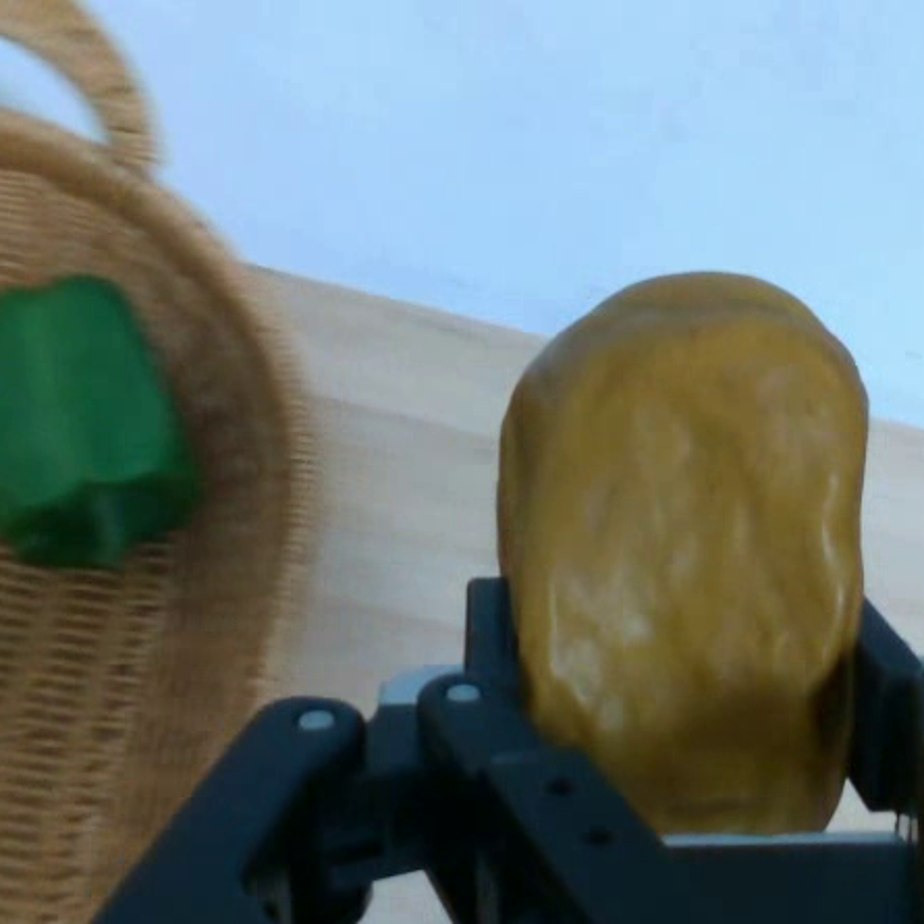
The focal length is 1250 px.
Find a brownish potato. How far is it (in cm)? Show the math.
Position in the image: (686, 445)
Endpoints: (501, 548), (860, 557)
Size in pixels = √((860 - 501)² + (557 - 548)²) = 359 px
Real size ≈ 4.7 cm
Distance = focal length × real size / size in pixels = 1250 × 4.7 / 359 = 16.4 cm
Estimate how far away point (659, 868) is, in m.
0.104
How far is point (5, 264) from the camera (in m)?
0.416
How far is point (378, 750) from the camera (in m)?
0.145
